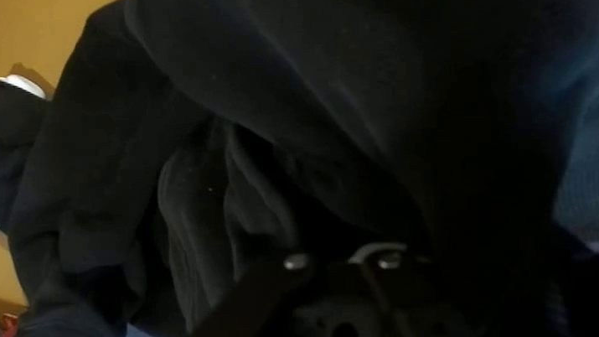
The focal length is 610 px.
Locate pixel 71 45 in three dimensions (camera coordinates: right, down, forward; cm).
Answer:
(-22.1, -12.0, 63.6)

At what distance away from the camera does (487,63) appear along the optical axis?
5.36 inches

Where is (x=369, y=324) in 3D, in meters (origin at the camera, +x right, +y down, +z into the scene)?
(0.013, 0.030, 0.115)

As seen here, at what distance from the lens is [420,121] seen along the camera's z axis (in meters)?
0.140

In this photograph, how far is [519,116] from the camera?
135mm

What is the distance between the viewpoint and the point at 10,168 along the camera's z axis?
0.540m

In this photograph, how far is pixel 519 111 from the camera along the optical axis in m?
0.135

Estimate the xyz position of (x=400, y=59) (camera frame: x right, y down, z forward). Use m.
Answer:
(0.023, -0.025, 0.141)

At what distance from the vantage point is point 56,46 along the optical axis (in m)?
0.636

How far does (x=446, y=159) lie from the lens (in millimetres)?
138

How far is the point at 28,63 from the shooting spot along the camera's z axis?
637 mm

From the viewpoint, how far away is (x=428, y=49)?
140 millimetres
